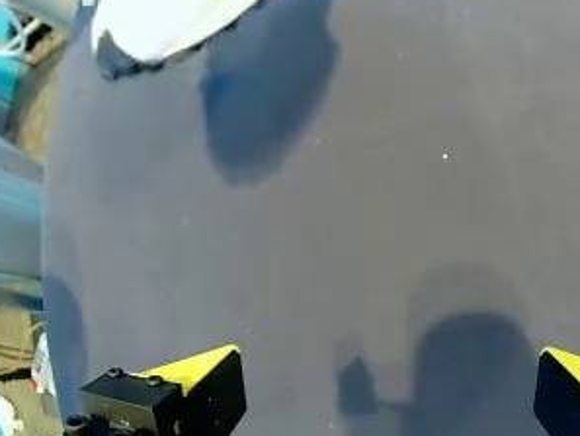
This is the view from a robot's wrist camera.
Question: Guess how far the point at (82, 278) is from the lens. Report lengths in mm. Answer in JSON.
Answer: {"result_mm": 347}

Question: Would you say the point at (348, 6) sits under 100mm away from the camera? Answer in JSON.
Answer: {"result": false}

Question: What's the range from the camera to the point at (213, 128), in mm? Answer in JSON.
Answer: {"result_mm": 316}

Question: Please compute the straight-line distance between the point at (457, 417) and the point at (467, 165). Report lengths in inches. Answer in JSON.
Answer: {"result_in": 6.1}

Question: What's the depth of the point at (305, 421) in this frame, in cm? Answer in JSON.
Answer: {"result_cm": 24.2}

